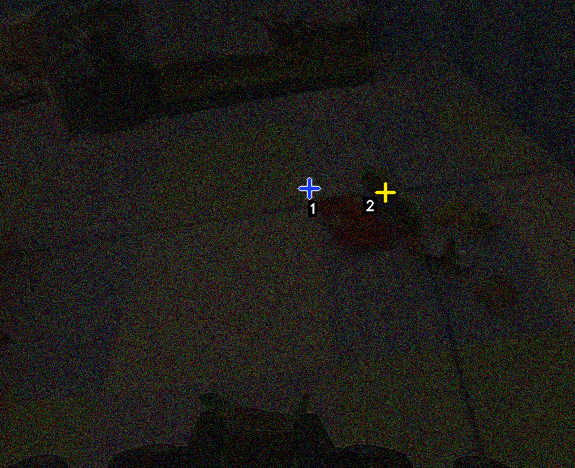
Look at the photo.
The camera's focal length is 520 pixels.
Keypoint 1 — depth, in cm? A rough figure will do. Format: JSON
{"value_cm": 45}

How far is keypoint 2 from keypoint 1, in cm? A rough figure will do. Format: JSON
{"value_cm": 9}

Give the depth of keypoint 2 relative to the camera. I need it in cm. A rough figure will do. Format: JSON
{"value_cm": 39}

